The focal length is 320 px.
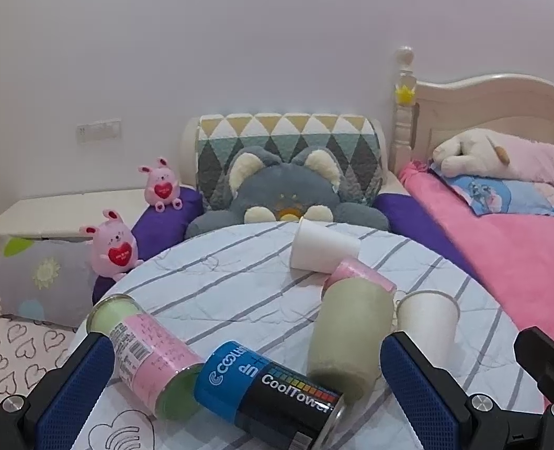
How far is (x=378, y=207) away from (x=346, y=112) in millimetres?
433

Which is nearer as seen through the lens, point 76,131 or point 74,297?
point 74,297

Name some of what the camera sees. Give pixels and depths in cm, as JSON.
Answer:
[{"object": "pink labelled can", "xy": [148, 364], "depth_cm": 22.5}]

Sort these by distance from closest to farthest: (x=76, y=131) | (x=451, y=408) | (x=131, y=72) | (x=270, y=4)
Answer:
(x=451, y=408)
(x=270, y=4)
(x=131, y=72)
(x=76, y=131)

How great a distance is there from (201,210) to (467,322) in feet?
2.901

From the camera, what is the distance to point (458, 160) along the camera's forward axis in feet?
3.455

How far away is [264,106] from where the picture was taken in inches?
47.48

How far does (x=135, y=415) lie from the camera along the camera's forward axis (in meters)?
0.233

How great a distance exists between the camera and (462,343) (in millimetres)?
311

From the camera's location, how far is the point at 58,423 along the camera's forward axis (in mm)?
59

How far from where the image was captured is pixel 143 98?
1.174 m

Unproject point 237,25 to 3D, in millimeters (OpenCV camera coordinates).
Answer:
(-129, -757, 1049)

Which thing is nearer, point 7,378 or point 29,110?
point 7,378

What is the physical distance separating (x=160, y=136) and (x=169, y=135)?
1.53 inches

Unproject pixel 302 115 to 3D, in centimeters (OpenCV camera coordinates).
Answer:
(10.0, -41.5, 117.2)

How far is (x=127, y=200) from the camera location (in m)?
1.282

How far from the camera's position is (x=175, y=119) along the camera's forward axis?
122.3cm

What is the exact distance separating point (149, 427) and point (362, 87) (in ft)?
4.146
